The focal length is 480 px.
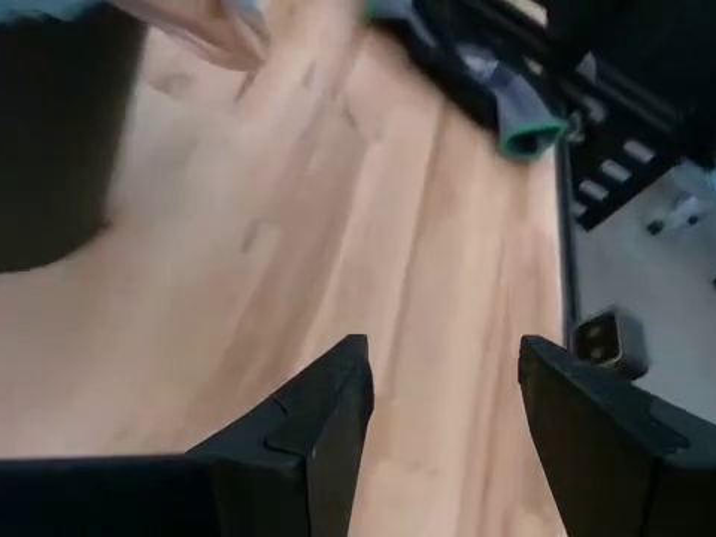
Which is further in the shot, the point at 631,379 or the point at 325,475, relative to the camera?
the point at 631,379

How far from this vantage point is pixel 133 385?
23.4 centimetres

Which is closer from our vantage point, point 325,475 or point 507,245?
point 325,475

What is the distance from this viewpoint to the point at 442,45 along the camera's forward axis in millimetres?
490

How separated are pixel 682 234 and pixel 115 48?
8.629 ft

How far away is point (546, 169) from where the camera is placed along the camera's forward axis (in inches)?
18.95

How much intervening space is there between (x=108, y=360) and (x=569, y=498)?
0.219m

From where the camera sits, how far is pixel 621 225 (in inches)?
79.54

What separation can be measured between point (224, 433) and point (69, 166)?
18.2cm

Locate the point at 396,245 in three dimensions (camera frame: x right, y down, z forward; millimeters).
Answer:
(28, -16, 345)

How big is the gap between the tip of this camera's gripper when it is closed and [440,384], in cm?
20.1

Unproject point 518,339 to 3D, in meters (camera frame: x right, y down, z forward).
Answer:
(0.118, 0.052, 0.344)

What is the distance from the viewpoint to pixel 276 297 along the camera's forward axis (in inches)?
11.28

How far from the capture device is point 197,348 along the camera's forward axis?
0.834ft

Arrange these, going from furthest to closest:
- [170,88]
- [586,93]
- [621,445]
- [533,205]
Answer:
[586,93]
[533,205]
[170,88]
[621,445]

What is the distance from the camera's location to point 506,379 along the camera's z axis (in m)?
0.321

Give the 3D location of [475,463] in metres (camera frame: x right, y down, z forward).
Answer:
(0.070, 0.116, 0.280)

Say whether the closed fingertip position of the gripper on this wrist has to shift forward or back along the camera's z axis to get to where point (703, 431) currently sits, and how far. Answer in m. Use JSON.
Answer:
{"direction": "back", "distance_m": 0.049}

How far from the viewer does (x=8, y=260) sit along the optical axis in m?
0.232

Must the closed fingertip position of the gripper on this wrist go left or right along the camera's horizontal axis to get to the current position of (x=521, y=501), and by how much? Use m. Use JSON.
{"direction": "right", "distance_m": 0.077}

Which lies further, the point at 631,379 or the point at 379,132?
the point at 379,132

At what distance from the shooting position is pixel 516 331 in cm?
34.9

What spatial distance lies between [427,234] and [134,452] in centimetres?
23.2

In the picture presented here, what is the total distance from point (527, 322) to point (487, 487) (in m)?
0.131

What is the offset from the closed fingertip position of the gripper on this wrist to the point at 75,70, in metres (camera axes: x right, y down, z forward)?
(-0.116, -0.088, 0.066)

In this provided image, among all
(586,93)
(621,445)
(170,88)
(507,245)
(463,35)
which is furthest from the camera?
(586,93)

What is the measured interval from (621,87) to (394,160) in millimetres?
444
